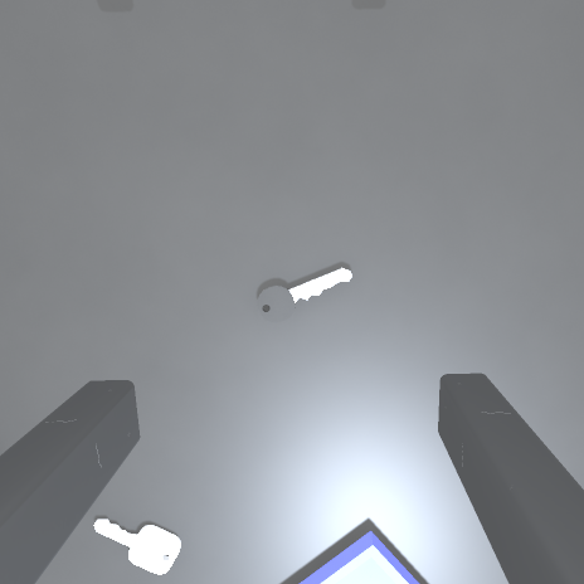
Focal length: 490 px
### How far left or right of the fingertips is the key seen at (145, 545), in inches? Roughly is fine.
4 inches left

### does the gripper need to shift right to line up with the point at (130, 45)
no

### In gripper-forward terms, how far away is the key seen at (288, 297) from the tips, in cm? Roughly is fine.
13 centimetres

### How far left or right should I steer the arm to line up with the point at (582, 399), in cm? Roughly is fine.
15 centimetres right

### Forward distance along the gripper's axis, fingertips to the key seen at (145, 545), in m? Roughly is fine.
0.12 metres

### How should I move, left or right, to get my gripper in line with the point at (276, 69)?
left

